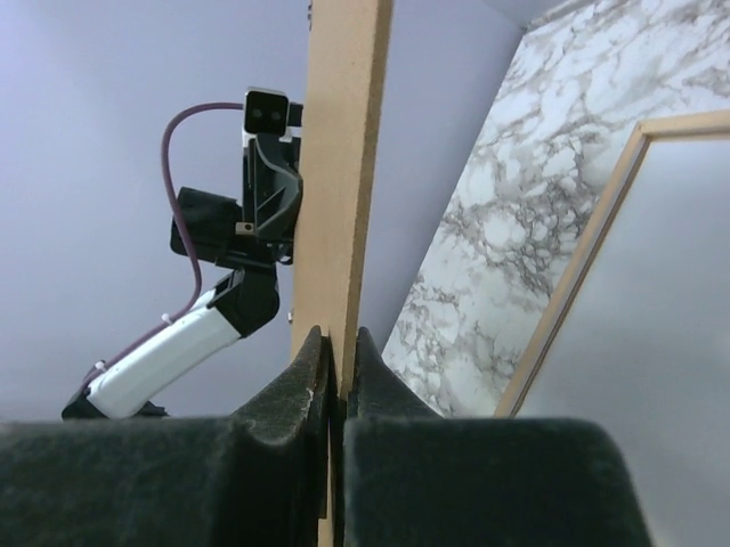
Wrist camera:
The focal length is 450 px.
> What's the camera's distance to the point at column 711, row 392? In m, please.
0.320
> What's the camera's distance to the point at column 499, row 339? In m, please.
0.562
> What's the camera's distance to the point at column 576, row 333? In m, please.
0.453
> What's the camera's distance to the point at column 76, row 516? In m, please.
0.030
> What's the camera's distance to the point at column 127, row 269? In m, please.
0.760
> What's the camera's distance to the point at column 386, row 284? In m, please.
0.894
